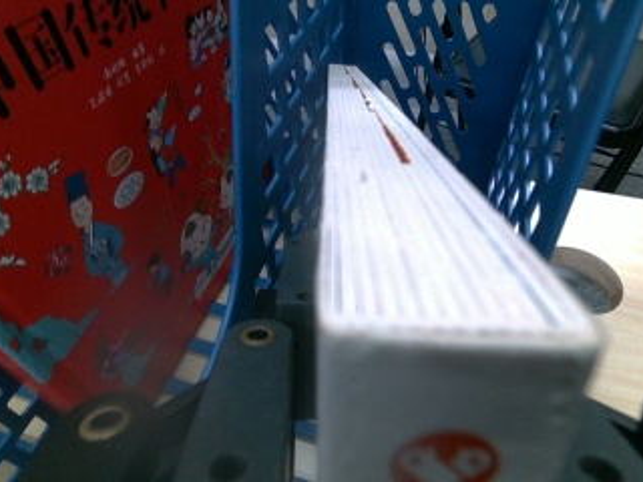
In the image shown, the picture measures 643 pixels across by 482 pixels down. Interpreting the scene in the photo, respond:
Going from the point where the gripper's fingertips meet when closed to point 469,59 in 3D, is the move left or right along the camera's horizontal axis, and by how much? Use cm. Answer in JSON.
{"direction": "right", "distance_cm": 6.3}

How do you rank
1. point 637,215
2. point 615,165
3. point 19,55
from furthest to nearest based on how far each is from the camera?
point 615,165, point 637,215, point 19,55

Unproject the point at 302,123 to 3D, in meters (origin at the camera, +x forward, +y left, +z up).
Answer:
(0.165, 0.007, 0.044)

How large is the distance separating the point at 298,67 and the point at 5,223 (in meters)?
0.101

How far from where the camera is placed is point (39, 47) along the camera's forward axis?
0.117 meters

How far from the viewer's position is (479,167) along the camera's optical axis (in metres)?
0.246

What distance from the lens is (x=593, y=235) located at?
282 mm

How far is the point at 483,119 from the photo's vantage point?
0.224 metres

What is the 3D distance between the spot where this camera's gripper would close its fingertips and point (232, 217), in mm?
148

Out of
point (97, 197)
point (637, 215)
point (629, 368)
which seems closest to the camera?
point (97, 197)

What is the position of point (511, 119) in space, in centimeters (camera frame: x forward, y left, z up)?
(20.1, -8.7, 5.6)

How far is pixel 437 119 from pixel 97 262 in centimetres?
17.7

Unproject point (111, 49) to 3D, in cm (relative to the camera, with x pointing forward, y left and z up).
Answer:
(14.1, 6.9, 6.3)

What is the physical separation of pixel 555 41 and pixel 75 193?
165 millimetres

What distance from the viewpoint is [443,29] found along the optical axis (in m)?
0.204

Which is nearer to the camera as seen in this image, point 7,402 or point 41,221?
point 41,221

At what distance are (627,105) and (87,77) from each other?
38.65 inches

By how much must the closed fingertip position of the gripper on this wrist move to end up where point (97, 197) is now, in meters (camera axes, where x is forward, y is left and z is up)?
(0.036, 0.084, 0.021)

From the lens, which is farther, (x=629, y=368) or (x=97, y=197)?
(x=629, y=368)

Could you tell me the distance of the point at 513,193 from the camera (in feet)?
0.542

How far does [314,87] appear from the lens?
6.72 inches

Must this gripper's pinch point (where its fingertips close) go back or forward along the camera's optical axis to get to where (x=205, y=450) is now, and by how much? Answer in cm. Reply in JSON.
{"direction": "back", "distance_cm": 5.6}

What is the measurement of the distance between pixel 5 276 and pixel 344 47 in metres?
0.165

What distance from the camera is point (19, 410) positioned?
0.170m

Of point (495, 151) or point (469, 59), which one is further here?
point (495, 151)

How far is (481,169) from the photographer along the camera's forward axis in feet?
0.805

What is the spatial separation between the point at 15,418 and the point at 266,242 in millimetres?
122
